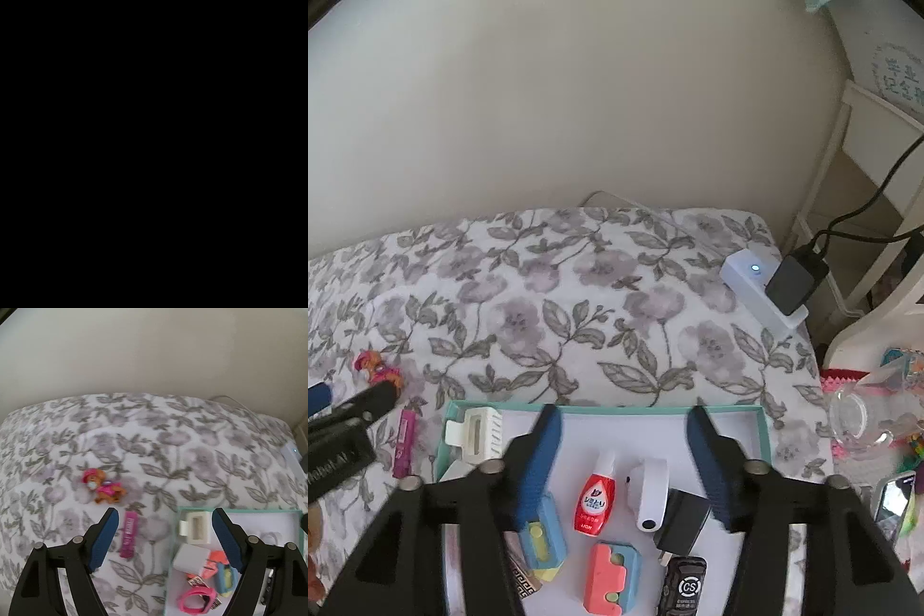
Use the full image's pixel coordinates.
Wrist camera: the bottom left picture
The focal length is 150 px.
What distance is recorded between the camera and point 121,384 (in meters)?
0.406

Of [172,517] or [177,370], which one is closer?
[172,517]

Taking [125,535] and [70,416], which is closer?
[125,535]

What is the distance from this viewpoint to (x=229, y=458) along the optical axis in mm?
286

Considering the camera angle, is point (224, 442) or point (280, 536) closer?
point (280, 536)

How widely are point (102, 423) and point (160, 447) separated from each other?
16.5cm

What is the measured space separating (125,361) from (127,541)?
0.438 metres

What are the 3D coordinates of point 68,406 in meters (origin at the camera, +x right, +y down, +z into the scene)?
(-0.281, -0.182, 0.399)

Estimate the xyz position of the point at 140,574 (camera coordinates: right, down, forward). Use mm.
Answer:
(-27, 183, 189)

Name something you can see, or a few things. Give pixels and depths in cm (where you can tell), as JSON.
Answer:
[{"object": "toy dog", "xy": [103, 486], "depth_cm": 24.4}, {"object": "pink band", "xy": [196, 600]}, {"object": "magenta bar", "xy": [129, 536], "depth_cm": 21.4}, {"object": "white charger", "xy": [192, 558], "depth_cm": 16.8}, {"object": "white clip", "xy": [196, 527], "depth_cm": 20.1}]

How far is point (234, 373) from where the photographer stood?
1.045ft

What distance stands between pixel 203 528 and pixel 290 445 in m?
0.340

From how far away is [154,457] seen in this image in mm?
293

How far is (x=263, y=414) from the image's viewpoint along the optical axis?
0.365 m

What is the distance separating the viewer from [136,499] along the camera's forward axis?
254mm

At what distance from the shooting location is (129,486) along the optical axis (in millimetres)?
259

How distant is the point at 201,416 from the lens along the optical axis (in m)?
0.347

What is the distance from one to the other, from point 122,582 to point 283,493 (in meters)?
0.383
